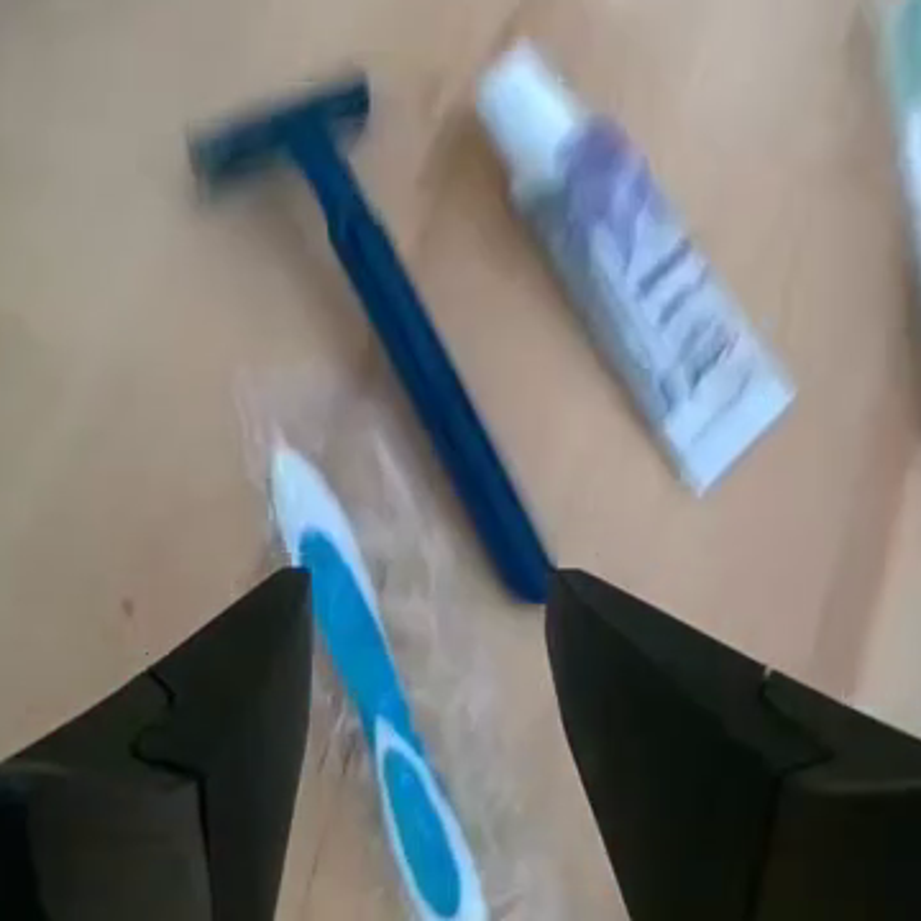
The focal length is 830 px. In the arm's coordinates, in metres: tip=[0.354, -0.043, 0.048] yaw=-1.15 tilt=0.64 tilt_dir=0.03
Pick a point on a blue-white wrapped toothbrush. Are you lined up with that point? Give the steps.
Blue-white wrapped toothbrush: at (354, 638)
Where the gripper would land if it went straight down: (335, 630)
Gap right in the image: about 0.004 m
Gap up in the image: about -0.002 m
Image right, in the arm's axes = (cos(yaw), sin(yaw)) = (cos(-1.15), sin(-1.15)) = (0.408, -0.913)
Image up, in the arm's axes = (-sin(yaw), cos(yaw)) = (0.913, 0.408)
Move = gap right * image right + gap up * image up = 0.004 * (0.408, -0.913) + (-0.002) * (0.913, 0.408) = (0.000, -0.004) m
New position = tip + move = (0.354, -0.043) + (0.000, -0.004) = (0.354, -0.047) m
Length of the move = sqrt(0.000^2 + (-0.004)^2) = 0.004 m
Lined up (within 0.02 m)? 0.004 < 0.02, so yes
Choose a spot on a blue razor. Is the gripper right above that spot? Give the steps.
Blue razor: at (415, 354)
Where the gripper would land if it went straight down: (335, 630)
Gap right in the image: about 0.014 m
Gap up in the image: about 0.055 m
Image right, in the arm's axes = (cos(yaw), sin(yaw)) = (cos(-1.15), sin(-1.15)) = (0.408, -0.913)
Image up, in the arm's axes = (-sin(yaw), cos(yaw)) = (0.913, 0.408)
Move = gap right * image right + gap up * image up = 0.014 * (0.408, -0.913) + 0.055 * (0.913, 0.408) = (0.056, 0.010) m
New position = tip + move = (0.354, -0.043) + (0.056, 0.010) = (0.410, -0.033) m
Length of the move = sqrt(0.056^2 + 0.010^2) = 0.057 m
Lined up (within 0.02 m)? 0.057 >= 0.02, so no
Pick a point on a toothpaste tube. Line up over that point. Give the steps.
Toothpaste tube: at (635, 282)
Where the gripper would land if it went straight down: (335, 630)
Gap right in the image: about 0.061 m
Gap up in the image: about 0.072 m
Image right, in the arm's axes = (cos(yaw), sin(yaw)) = (cos(-1.15), sin(-1.15)) = (0.408, -0.913)
Image up, in the arm's axes = (-sin(yaw), cos(yaw)) = (0.913, 0.408)
Move = gap right * image right + gap up * image up = 0.061 * (0.408, -0.913) + 0.072 * (0.913, 0.408) = (0.091, -0.026) m
New position = tip + move = (0.354, -0.043) + (0.091, -0.026) = (0.445, -0.069) m
Length of the move = sqrt(0.091^2 + (-0.026)^2) = 0.095 m
Already lined up (within 0.02 m)? 0.095 >= 0.02, so no
